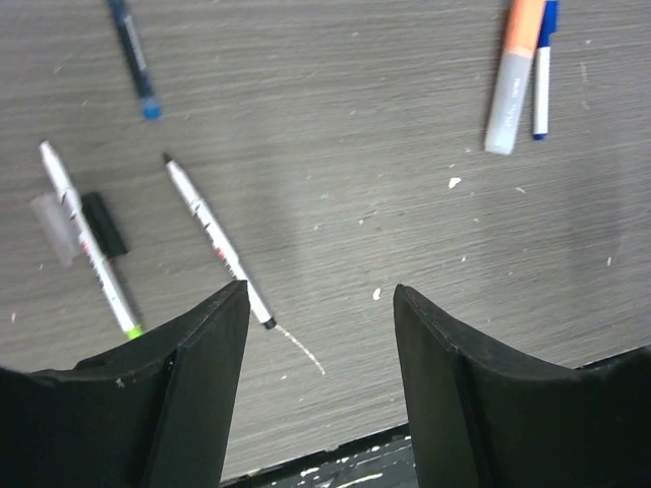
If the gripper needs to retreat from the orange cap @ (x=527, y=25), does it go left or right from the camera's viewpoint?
left

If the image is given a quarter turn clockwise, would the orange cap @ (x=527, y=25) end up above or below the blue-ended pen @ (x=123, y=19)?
below

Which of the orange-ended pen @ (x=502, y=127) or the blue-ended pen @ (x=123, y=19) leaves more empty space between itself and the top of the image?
the orange-ended pen

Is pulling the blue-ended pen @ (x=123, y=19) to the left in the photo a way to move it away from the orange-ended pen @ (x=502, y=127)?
yes

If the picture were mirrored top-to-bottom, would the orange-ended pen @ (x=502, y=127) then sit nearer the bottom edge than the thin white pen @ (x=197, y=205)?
yes

